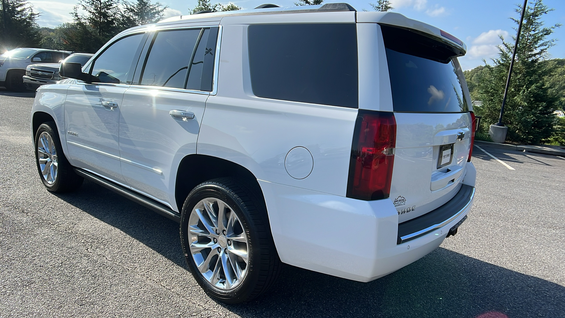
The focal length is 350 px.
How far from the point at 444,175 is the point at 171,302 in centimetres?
208

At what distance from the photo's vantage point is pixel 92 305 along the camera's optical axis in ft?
7.70

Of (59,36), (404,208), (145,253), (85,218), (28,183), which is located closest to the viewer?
(404,208)

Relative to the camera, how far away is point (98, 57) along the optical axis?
3768 mm

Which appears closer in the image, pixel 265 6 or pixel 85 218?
pixel 265 6

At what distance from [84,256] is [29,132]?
21.5 feet

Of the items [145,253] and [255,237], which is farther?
[145,253]

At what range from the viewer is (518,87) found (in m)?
14.4

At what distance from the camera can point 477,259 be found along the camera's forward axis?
340 centimetres

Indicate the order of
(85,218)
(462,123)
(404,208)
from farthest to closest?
(85,218) → (462,123) → (404,208)

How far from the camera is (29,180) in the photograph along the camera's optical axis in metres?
4.73

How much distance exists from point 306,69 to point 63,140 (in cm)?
319

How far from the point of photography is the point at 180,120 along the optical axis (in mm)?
2629

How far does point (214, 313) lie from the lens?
2.36 meters

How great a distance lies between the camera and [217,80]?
252cm

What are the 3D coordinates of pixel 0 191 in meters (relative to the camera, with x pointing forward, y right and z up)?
(4.24, -3.37, -0.39)

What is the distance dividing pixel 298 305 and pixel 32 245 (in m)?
2.35

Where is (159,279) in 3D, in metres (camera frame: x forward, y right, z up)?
(2.70, -0.93, -0.92)

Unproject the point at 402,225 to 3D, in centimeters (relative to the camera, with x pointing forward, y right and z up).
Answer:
(210, 71, -39)

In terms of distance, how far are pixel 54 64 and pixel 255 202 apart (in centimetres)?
1603

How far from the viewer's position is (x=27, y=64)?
51.1 feet

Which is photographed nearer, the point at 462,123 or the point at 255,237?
the point at 255,237

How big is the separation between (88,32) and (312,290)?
1284 inches
